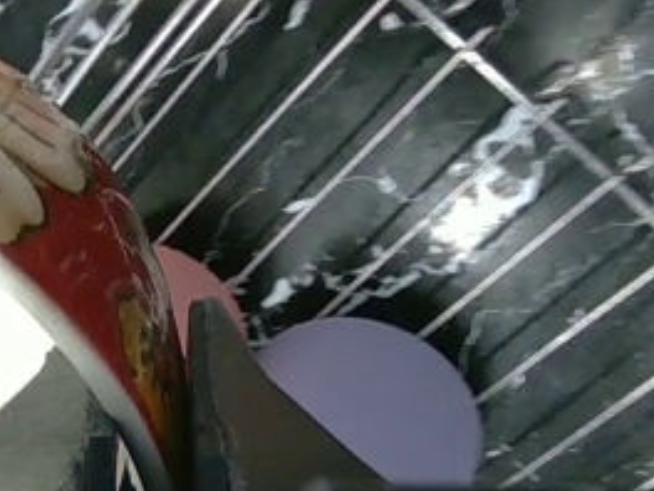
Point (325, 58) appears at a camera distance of 35 cm.
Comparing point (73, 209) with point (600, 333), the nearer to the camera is point (73, 209).
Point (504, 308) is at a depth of 36 cm.
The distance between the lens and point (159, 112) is 36 cm.
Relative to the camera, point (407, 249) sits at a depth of 36 cm.
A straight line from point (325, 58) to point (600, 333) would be 14 cm long.
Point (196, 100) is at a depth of 36 cm.
